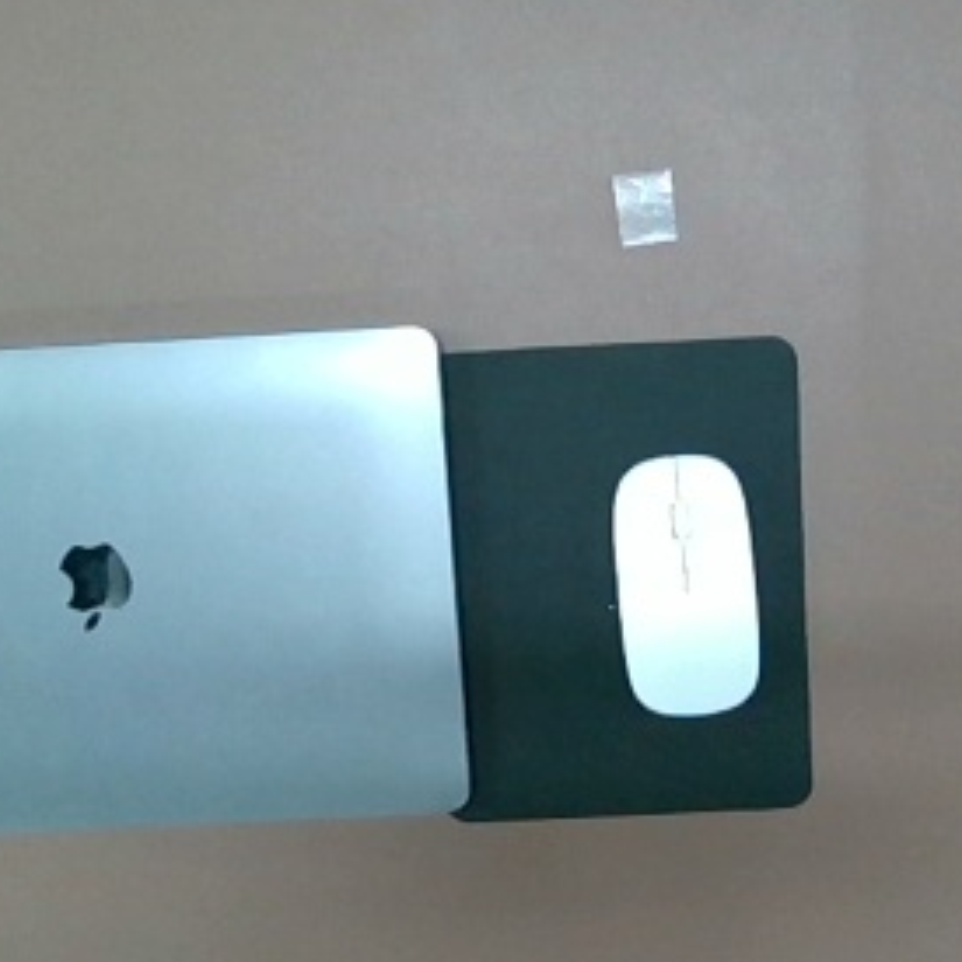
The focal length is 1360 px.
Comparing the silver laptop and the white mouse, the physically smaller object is the white mouse.
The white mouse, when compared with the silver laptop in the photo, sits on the right.
